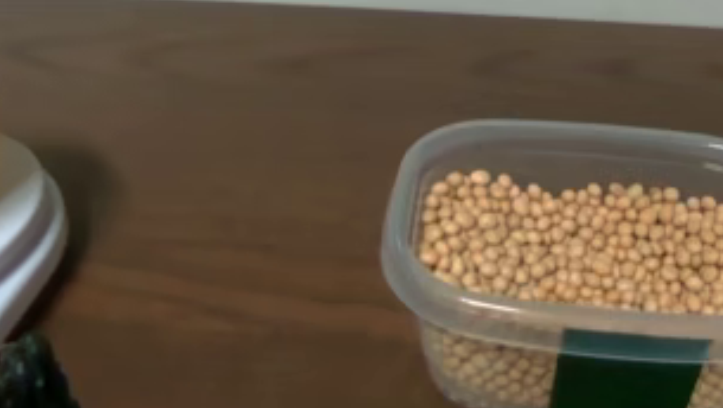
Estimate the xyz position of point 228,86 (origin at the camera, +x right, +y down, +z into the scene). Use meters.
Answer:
(-0.086, -0.078, 0.513)

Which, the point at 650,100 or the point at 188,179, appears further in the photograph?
the point at 650,100

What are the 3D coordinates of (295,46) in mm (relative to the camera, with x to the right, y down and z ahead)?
(-47, -115, 558)

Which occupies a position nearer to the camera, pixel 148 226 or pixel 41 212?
pixel 41 212

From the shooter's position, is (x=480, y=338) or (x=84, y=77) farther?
(x=84, y=77)

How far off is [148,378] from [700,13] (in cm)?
48.6

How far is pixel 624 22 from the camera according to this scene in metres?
0.587

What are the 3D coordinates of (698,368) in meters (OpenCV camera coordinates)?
(0.109, 0.053, 0.243)

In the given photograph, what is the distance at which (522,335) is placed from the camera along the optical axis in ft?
0.800

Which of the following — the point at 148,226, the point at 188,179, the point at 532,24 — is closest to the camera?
the point at 148,226

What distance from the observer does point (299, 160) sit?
440 millimetres

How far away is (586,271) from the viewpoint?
0.957 ft

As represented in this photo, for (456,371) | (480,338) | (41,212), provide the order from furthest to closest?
(41,212)
(456,371)
(480,338)

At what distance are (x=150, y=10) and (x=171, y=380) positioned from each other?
1.250ft

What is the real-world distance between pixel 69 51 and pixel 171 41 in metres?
0.070

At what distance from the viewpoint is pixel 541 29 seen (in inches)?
22.69

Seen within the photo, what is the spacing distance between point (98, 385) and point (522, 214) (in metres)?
0.180

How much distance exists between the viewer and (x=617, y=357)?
240 mm

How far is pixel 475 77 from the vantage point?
20.32 inches

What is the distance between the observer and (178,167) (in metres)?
0.437

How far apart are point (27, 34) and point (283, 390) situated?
0.400 meters

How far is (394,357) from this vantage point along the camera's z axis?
0.321 meters

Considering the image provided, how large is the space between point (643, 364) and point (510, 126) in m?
0.119
